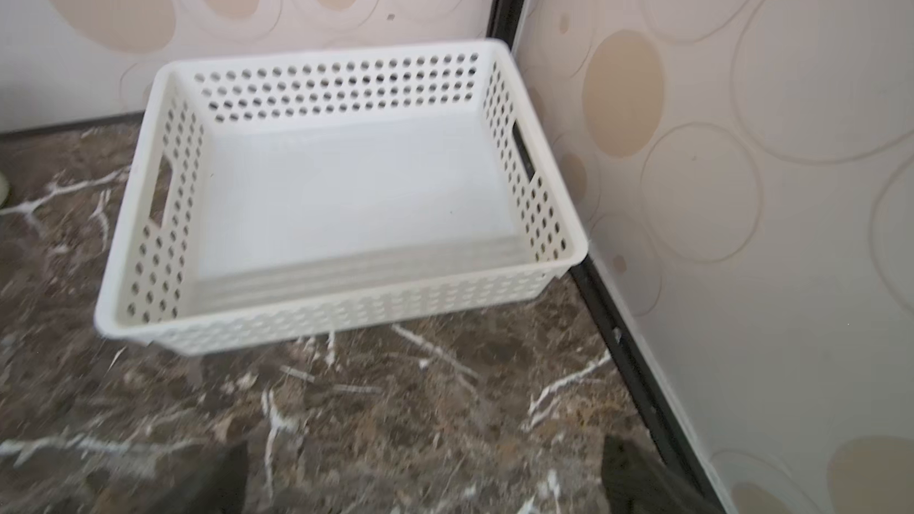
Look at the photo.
- lateral correction for the white perforated basket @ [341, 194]: left
- gripper advance to level with the white perforated basket: 306 millimeters
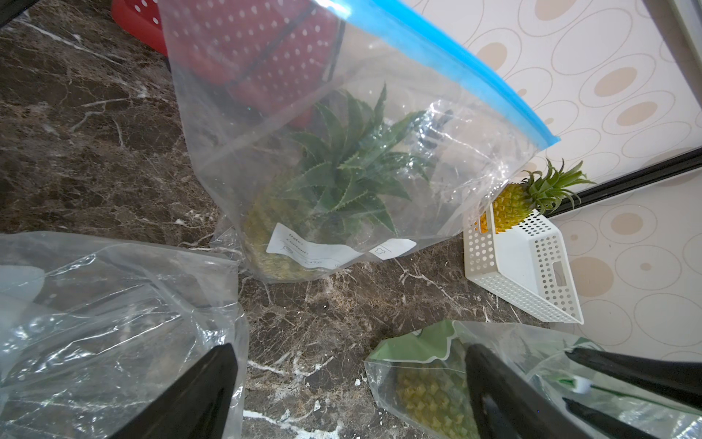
- gripper advance to level with the bag @ [357, 133]: 64 millimeters
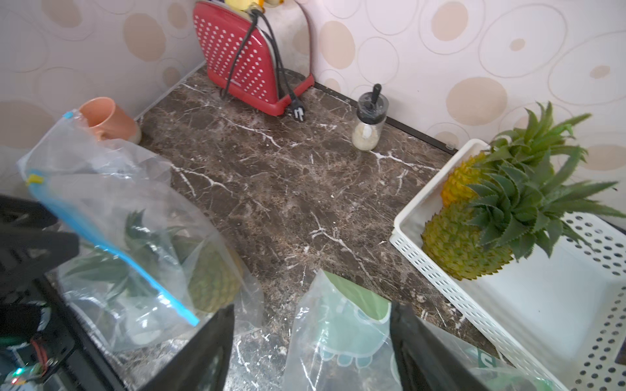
- gripper advance to level with the pineapple @ [494, 227]: 160 millimeters
